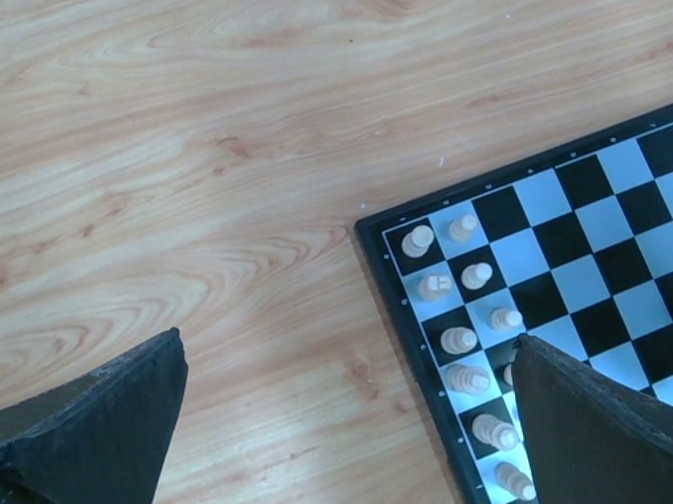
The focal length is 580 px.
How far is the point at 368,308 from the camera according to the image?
0.39 m

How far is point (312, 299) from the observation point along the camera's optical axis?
0.39 meters

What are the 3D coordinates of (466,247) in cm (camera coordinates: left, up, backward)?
(-8.7, 0.3, -38.1)

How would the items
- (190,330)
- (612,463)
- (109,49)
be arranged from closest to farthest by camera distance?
(612,463) < (190,330) < (109,49)

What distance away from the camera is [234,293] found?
0.39 metres

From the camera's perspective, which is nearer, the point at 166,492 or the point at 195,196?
the point at 166,492

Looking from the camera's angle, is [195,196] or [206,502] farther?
[195,196]

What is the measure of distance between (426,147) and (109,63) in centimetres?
23.2

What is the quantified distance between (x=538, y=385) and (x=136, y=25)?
1.307 feet

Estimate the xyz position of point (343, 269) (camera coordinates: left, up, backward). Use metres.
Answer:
(-0.005, -0.013, -0.393)

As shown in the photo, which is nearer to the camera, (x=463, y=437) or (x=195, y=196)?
(x=463, y=437)

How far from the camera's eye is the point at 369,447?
372 millimetres

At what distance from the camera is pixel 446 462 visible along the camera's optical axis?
37.1cm

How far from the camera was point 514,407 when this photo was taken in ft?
1.19

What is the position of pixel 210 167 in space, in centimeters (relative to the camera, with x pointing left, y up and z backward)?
(8.7, 5.8, -40.3)

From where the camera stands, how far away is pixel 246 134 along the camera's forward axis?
0.41 metres

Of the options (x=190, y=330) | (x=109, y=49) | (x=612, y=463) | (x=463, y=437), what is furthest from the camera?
(x=109, y=49)

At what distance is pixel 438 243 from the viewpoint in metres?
0.38

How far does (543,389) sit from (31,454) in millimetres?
98

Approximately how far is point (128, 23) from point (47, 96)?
7.7cm

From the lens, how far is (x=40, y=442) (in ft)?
0.26

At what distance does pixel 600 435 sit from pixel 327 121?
344 millimetres

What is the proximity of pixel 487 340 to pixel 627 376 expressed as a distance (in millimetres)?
96
